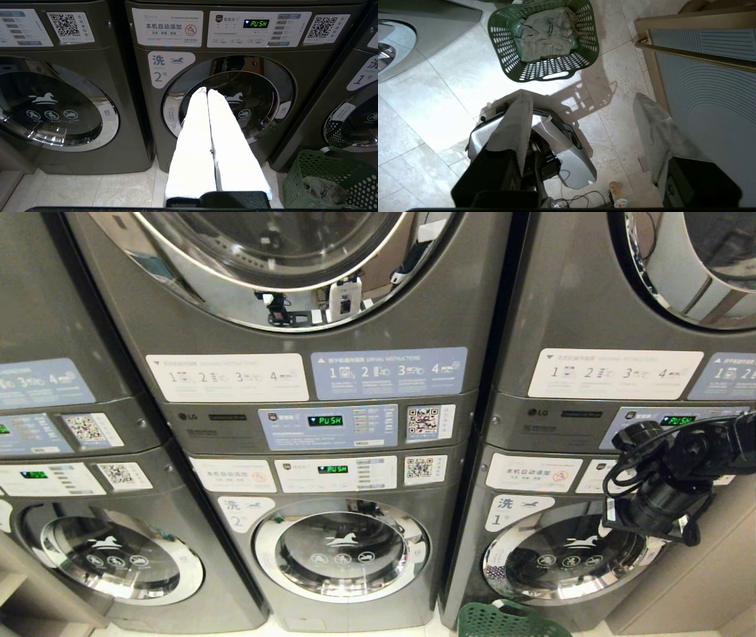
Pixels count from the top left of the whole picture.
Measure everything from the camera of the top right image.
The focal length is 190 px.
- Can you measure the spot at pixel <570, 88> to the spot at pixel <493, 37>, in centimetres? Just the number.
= 52.2
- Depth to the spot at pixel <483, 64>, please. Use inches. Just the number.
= 40.4
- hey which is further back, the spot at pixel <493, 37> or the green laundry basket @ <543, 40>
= green laundry basket @ <543, 40>
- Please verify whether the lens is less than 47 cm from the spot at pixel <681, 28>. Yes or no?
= No
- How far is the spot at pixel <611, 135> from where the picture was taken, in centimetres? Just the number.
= 128.0
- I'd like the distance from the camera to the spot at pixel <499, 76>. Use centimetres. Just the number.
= 105.8
